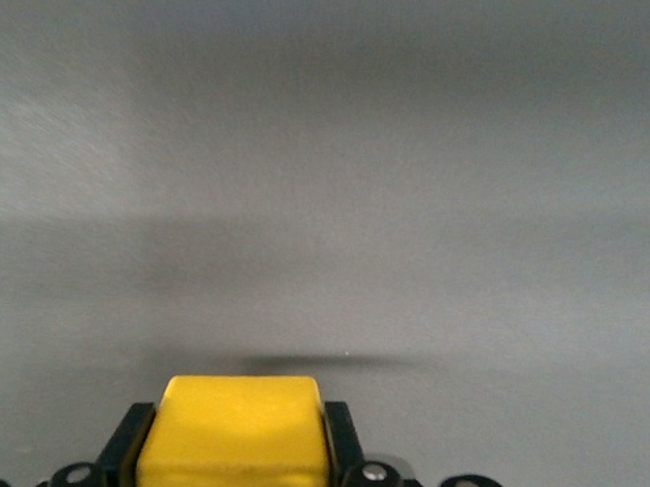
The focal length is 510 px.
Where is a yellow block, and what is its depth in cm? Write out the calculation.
Location: (233, 463)
Endpoints: (137, 473), (328, 473)
Apparent size = 328 - 137 = 191 px
Real size ~ 4.6 cm
Depth = focal length * real size / apparent size = 510 * 4.6 / 191 = 12.3 cm
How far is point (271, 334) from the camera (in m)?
0.21
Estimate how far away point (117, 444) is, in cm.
13.3
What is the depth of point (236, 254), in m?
0.20
